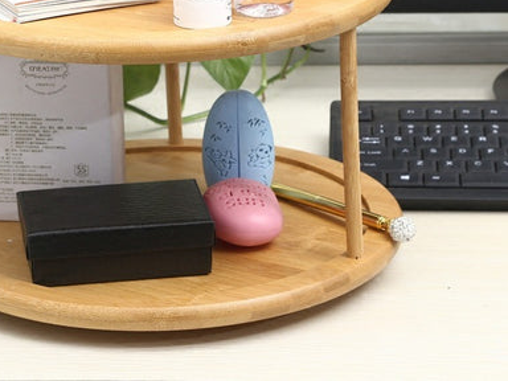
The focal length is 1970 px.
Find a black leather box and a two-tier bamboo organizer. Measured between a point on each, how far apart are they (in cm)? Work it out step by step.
Black leather box: at (117, 232), depth ≈ 105.0 cm
Two-tier bamboo organizer: at (154, 39), depth ≈ 99.1 cm
Offset in the image plane ≈ 10.5 cm
Depth offset = 105.0 − 99.1 = 5.9 cm
Total distance = √(offset in the image plane² + depth offset²) = √(10.5² + 5.9²) = 12.0 cm
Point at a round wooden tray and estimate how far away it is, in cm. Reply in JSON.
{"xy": [146, 27], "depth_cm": 101.4}
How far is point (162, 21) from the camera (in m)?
1.02
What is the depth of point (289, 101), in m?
1.34
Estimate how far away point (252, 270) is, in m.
1.07
